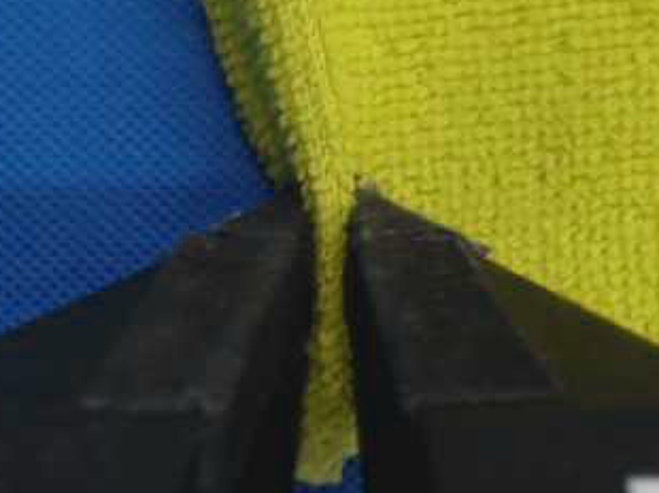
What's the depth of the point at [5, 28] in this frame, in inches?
~6.4 inches
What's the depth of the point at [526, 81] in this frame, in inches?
~6.7 inches
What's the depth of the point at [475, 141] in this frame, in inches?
~6.7 inches
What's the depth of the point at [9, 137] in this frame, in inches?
~6.4 inches
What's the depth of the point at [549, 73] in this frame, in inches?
~6.7 inches
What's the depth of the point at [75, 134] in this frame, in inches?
~6.4 inches
